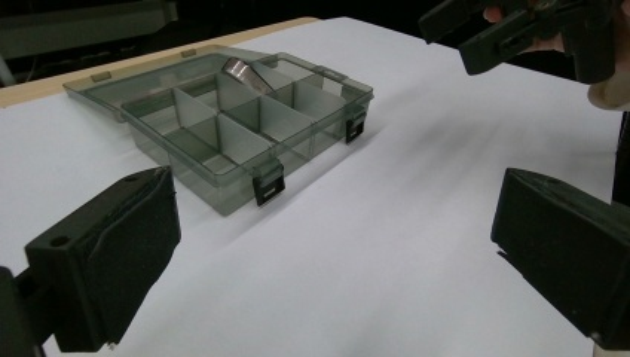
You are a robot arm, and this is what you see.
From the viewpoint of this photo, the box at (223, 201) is 0.23 m away.
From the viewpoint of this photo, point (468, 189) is 0.28 m away.
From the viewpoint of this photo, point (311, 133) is 0.27 m away.
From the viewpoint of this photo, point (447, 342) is 0.18 m away.
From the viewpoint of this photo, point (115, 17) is 1.59 m away.
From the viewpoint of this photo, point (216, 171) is 0.27 m away.
